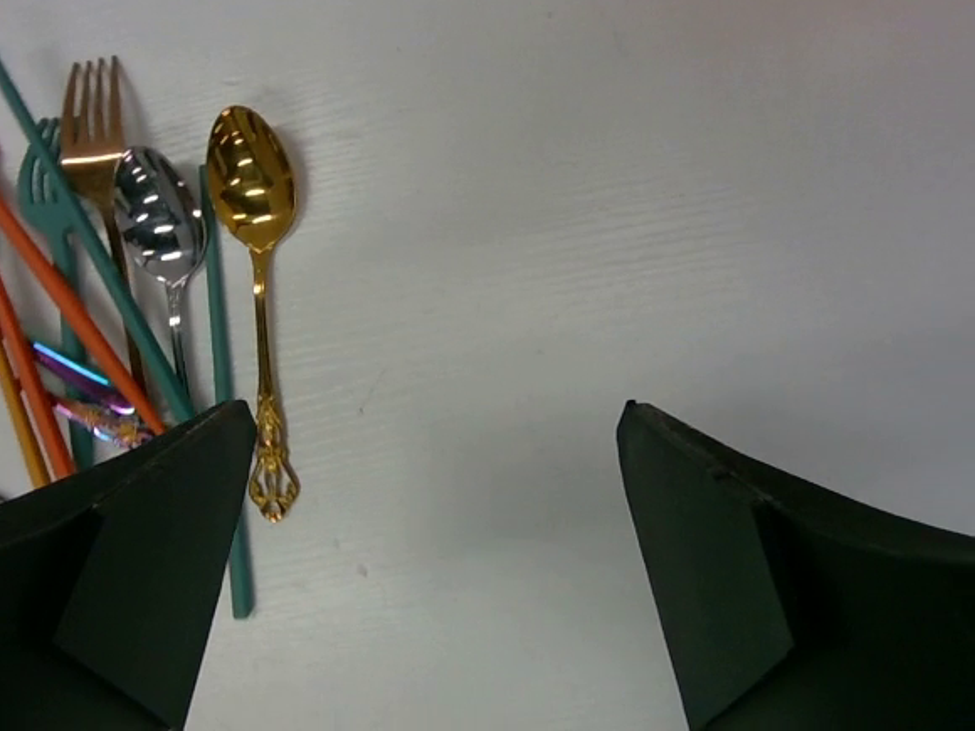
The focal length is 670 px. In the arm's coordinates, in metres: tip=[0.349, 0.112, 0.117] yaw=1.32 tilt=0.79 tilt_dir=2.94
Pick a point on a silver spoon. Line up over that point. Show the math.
Silver spoon: at (160, 210)
Spot straight below the gripper: (451, 358)
Gap right in the image ≈ -0.107 m
Gap up in the image ≈ 0.058 m
Image right, in the arm's axes = (cos(yaw), sin(yaw)) = (cos(1.32), sin(1.32)) = (0.248, 0.969)
Image up, in the arm's axes = (-sin(yaw), cos(yaw)) = (-0.969, 0.248)
Move = gap right · image right + gap up · image up = -0.107 · (0.248, 0.969) + 0.058 · (-0.969, 0.248) = (-0.083, -0.089) m
New position = tip + move = (0.349, 0.112) + (-0.083, -0.089) = (0.266, 0.023) m
Length of the move = √((-0.083)² + (-0.089)²) = 0.122 m
Lined up already (within 0.02 m)? 0.122 ≥ 0.02, so no
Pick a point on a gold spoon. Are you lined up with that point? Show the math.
Gold spoon: at (252, 194)
Spot straight below the gripper: (451, 358)
Gap right in the image ≈ -0.072 m
Gap up in the image ≈ 0.064 m
Image right, in the arm's axes = (cos(yaw), sin(yaw)) = (cos(1.32), sin(1.32)) = (0.248, 0.969)
Image up, in the arm's axes = (-sin(yaw), cos(yaw)) = (-0.969, 0.248)
Move = gap right · image right + gap up · image up = -0.072 · (0.248, 0.969) + 0.064 · (-0.969, 0.248) = (-0.080, -0.054) m
New position = tip + move = (0.349, 0.112) + (-0.080, -0.054) = (0.269, 0.058) m
Length of the move = √((-0.080)² + (-0.054)²) = 0.097 m
Lined up (within 0.02 m)? 0.097 ≥ 0.02, so no
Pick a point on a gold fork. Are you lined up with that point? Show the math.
Gold fork: at (93, 106)
Spot straight below the gripper: (451, 358)
Gap right in the image ≈ -0.140 m
Gap up in the image ≈ 0.102 m
Image right, in the arm's axes = (cos(yaw), sin(yaw)) = (cos(1.32), sin(1.32)) = (0.248, 0.969)
Image up, in the arm's axes = (-sin(yaw), cos(yaw)) = (-0.969, 0.248)
Move = gap right · image right + gap up · image up = -0.140 · (0.248, 0.969) + 0.102 · (-0.969, 0.248) = (-0.134, -0.110) m
New position = tip + move = (0.349, 0.112) + (-0.134, -0.110) = (0.215, 0.002) m
Length of the move = √((-0.134)² + (-0.110)²) = 0.173 m
Lined up (within 0.02 m)? 0.173 ≥ 0.02, so no
